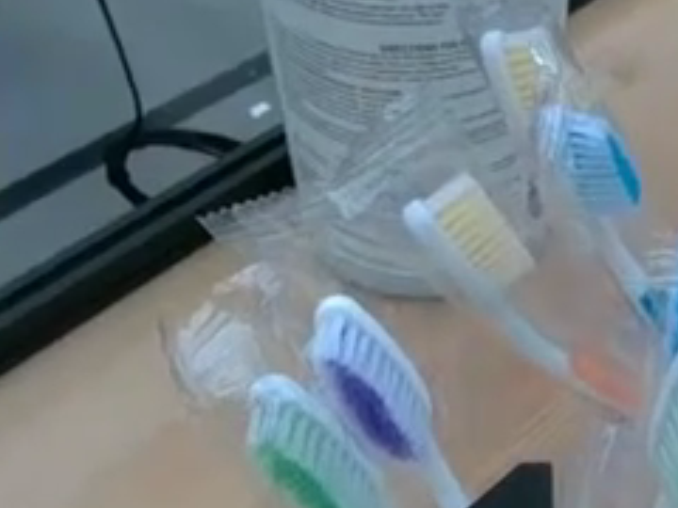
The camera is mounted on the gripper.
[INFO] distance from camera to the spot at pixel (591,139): 17.7 centimeters
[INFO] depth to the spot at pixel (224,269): 40.3 centimeters
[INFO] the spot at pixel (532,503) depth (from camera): 8.9 centimeters
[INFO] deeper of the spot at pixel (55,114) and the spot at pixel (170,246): the spot at pixel (55,114)
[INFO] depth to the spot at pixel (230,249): 41.0 centimeters
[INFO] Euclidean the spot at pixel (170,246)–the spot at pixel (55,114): 169.9 centimeters
